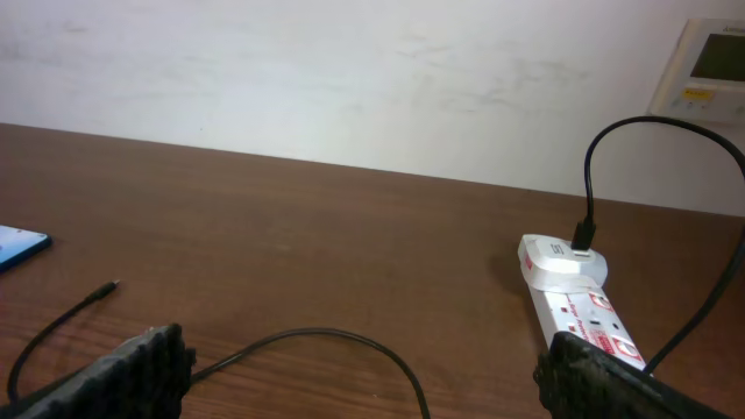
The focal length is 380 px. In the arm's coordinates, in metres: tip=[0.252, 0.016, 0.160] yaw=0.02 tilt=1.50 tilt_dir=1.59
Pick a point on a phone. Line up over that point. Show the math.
Phone: at (21, 242)
Spot straight below the gripper: below the picture
Error right in the picture ≈ -0.342 m
Error up in the picture ≈ 0.244 m
Picture right, in the arm's axes = (cos(yaw), sin(yaw)) = (cos(0.02), sin(0.02)) = (1.000, 0.020)
Picture up, in the arm's axes = (-sin(yaw), cos(yaw)) = (-0.020, 1.000)
Move = error right × picture right + error up × picture up = -0.342 × (1.000, 0.020) + 0.244 × (-0.020, 1.000) = (-0.347, 0.237) m
New position = tip + move = (0.252, 0.016) + (-0.347, 0.237) = (-0.095, 0.253) m
Distance to move = √((-0.347)² + 0.237²) = 0.420 m
Lined up before the move (within 0.02 m)? 0.420 ≥ 0.02, so no
